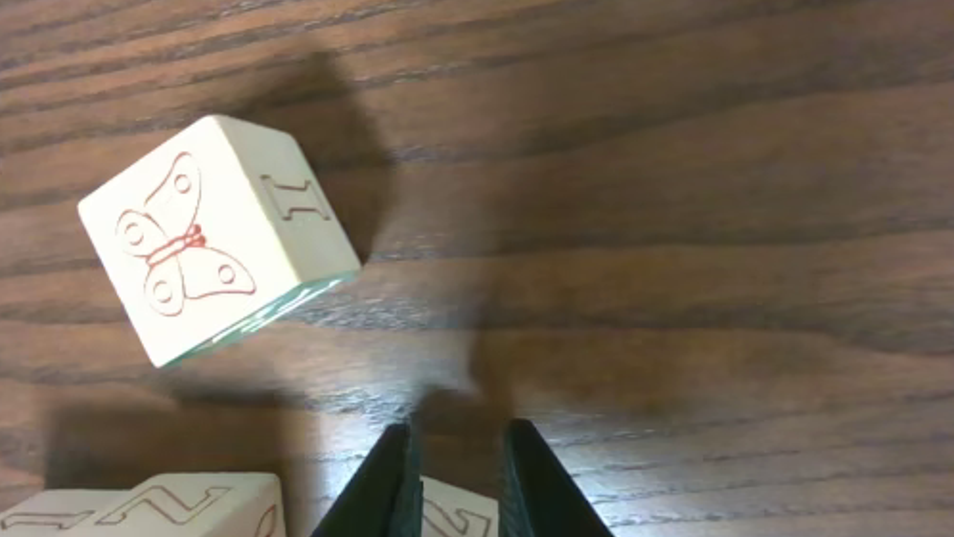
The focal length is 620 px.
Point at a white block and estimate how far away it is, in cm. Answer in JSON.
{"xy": [186, 534], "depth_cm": 10.4}
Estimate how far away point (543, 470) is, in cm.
7.6
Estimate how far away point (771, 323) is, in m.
0.108
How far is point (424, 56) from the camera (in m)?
0.119
